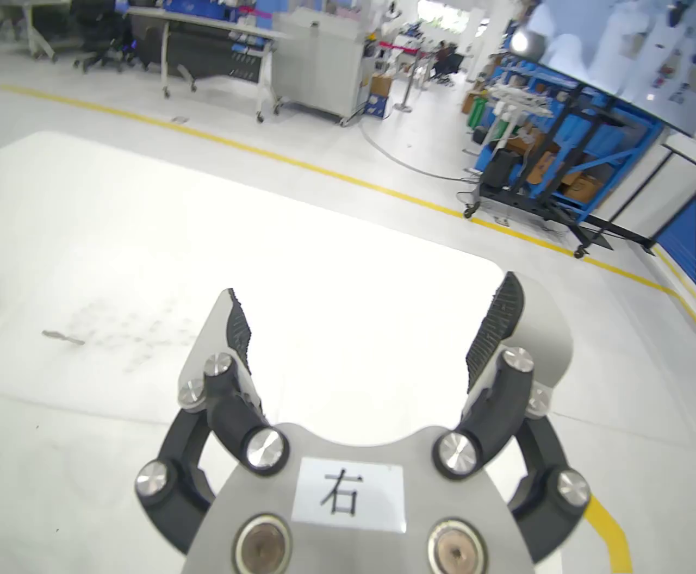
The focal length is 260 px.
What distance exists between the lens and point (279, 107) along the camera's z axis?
2.772 metres

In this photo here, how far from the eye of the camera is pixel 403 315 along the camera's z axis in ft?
1.150

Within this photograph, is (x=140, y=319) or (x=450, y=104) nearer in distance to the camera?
(x=140, y=319)

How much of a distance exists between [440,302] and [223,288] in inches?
11.76

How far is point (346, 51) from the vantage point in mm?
2501

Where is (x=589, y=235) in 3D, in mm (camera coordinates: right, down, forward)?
(1908, -322, 1992)

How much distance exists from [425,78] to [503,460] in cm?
655.6

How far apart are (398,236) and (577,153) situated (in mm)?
2189

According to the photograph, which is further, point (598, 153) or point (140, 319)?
point (598, 153)

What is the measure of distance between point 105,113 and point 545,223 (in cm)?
396.8

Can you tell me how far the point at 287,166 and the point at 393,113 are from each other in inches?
90.55

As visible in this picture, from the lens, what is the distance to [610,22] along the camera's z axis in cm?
116.2

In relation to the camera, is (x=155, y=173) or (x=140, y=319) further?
(x=155, y=173)

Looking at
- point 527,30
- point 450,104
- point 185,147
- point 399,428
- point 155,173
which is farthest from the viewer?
point 450,104

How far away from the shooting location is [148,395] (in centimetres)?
22.6

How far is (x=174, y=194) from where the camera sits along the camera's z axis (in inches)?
15.94

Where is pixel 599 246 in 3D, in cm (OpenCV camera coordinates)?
(216.8, -25.5, 216.4)

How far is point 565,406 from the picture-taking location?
109.9 centimetres

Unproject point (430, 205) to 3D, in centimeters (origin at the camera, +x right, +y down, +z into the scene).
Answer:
(61.8, -55.4, 202.7)

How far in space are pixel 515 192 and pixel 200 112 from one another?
2.924 meters

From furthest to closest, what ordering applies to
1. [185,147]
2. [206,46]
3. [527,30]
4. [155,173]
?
[206,46], [185,147], [527,30], [155,173]

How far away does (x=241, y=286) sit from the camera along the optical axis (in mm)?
322

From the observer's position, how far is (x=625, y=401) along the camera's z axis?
118.0 cm
